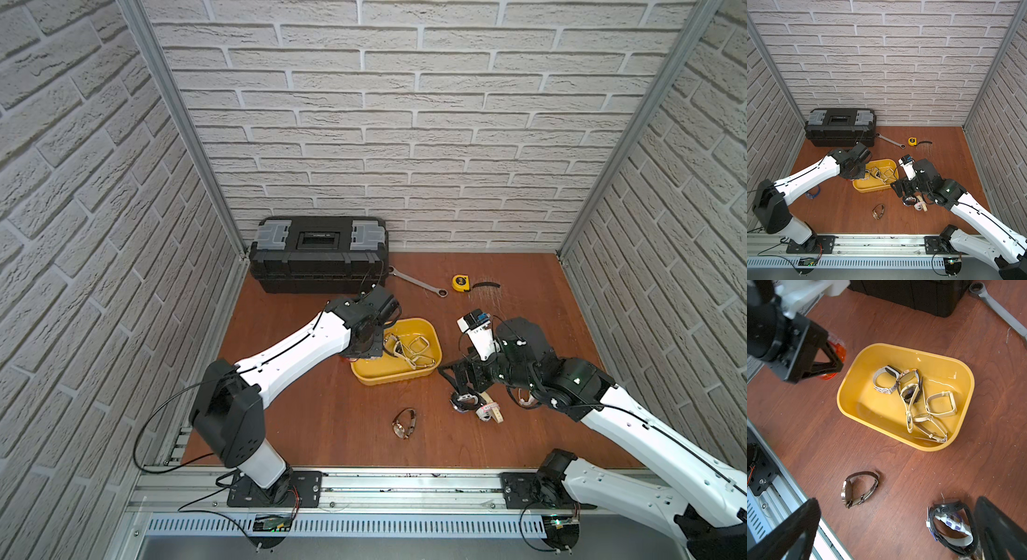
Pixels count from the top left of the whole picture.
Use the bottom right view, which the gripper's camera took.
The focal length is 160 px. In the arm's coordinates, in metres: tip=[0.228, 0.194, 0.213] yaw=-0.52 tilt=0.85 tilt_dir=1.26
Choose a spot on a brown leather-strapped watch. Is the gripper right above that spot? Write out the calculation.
Brown leather-strapped watch: pixel (861, 489)
Where the gripper would land: (925, 491)
Error right in the picture ≈ -0.126 m
Error up in the picture ≈ -0.001 m
Picture right, in the arm's axes = (cos(yaw), sin(yaw)) = (cos(-0.52), sin(-0.52)) = (0.868, -0.497)
Picture up, in the arm's axes = (-sin(yaw), cos(yaw)) = (0.497, 0.868)
Move = error right × picture right + error up × picture up = -0.126 × (0.868, -0.497) + (-0.001) × (0.497, 0.868) = (-0.110, 0.062) m
Goal = tip + move = (0.228, 0.194) + (-0.110, 0.062) = (0.118, 0.256) m
Distance to move = √((-0.110)² + 0.062²) = 0.126 m
Lined up (within 0.02 m)? 0.126 ≥ 0.02, so no
